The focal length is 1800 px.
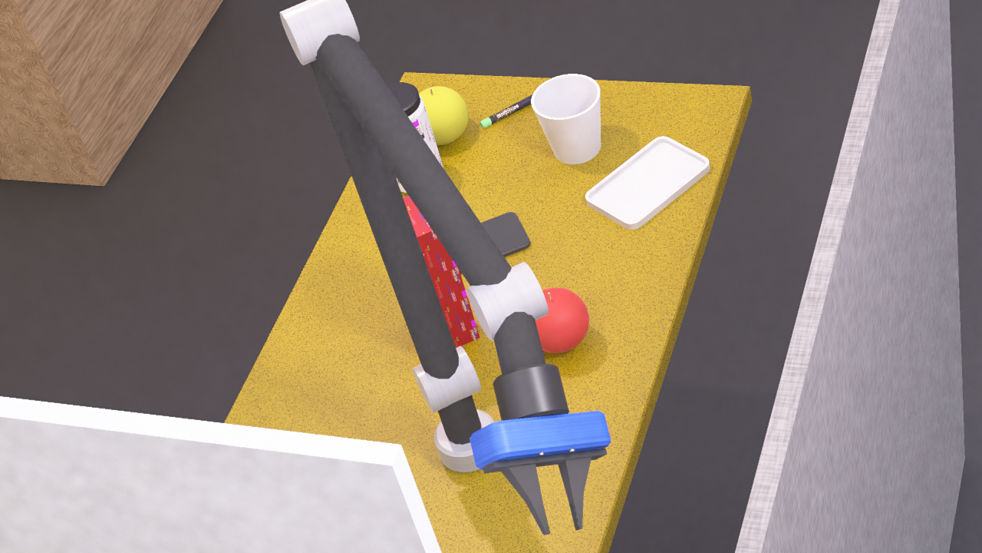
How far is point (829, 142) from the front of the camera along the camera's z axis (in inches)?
133.94

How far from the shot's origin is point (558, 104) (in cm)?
236.4

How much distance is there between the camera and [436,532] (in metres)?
1.969

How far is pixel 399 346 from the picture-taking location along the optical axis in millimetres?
2183

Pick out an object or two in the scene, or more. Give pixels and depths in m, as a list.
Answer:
- cup (570, 117): 2.282 m

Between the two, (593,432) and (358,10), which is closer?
(593,432)

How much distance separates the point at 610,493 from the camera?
6.424 feet

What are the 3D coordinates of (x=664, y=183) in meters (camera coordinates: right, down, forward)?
(0.220, -0.118, 2.286)

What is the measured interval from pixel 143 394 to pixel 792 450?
2.023 m

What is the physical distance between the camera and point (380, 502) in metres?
1.388

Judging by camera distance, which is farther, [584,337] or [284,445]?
[584,337]

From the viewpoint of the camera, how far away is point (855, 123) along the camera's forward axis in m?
1.723

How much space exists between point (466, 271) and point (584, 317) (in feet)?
1.494

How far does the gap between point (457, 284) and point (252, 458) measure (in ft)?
2.381

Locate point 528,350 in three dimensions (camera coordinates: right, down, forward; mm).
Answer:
(34, 67, 1632)

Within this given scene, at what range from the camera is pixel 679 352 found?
3105 mm

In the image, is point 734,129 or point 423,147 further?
point 734,129

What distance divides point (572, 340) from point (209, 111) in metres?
1.971
